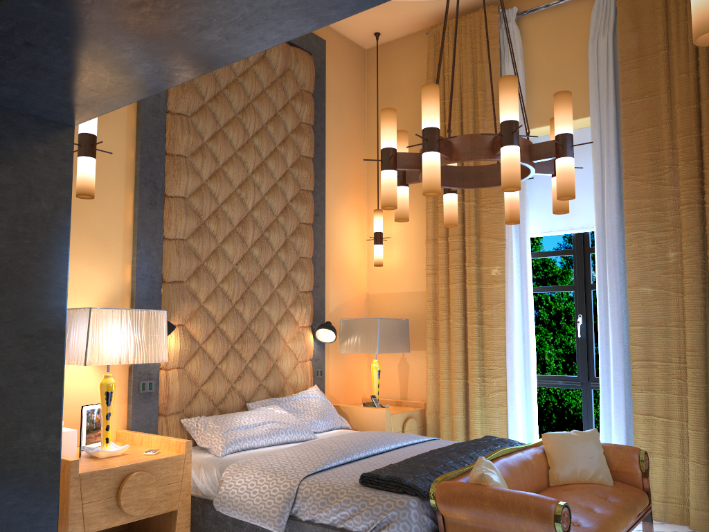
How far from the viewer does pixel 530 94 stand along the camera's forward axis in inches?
203

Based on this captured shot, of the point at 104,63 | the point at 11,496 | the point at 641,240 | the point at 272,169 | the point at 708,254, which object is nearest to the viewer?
the point at 104,63

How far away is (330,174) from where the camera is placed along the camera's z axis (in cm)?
570

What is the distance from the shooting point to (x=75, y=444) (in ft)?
10.7

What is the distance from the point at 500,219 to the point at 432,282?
0.80m

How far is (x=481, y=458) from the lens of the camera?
3.04 meters

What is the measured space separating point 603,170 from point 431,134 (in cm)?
235

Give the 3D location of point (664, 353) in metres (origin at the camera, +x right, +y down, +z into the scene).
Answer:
(2.16, 0.52, 4.28)

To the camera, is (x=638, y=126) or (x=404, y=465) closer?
(x=404, y=465)

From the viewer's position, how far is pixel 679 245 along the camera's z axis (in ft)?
14.0

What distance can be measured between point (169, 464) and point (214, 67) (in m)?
2.26

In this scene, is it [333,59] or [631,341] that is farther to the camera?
[333,59]

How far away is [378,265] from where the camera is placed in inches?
224

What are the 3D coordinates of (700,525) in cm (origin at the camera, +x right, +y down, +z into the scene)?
(225, 160, 400)

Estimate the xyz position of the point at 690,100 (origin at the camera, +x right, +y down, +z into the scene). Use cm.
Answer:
(232, -123, 423)

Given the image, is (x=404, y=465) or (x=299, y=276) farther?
(x=299, y=276)

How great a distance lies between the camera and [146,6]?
5.07ft

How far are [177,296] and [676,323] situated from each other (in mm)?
3429

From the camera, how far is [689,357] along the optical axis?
13.5 ft

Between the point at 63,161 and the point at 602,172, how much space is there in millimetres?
3804

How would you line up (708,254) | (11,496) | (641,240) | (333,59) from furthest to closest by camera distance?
(333,59), (641,240), (708,254), (11,496)

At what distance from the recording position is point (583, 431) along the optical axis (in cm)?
378

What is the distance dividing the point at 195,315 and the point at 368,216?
93.6 inches
